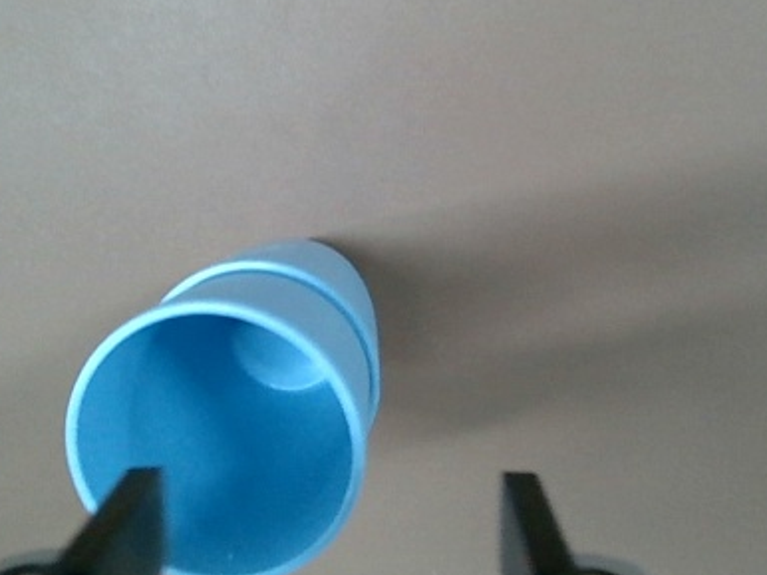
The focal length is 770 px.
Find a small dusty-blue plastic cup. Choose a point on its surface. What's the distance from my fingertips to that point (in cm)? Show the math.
Where the fingertips would meet: pixel (337, 506), depth ≈ 16.4 cm
Small dusty-blue plastic cup: pixel (239, 386), depth ≈ 30.9 cm
Ahead = object depth − fingertip depth = 30.9 − 16.4 = 14.5 cm
Right of the fingertips ≈ -4.9 cm
Down from the fingertips ≈ 0.5 cm
Total distance = √(ahead² + right² + down²) = √(14.5² + (-4.9)² + 0.5²) = 15.3 cm
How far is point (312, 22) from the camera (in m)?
0.33
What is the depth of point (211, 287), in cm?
21.6
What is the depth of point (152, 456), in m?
0.23
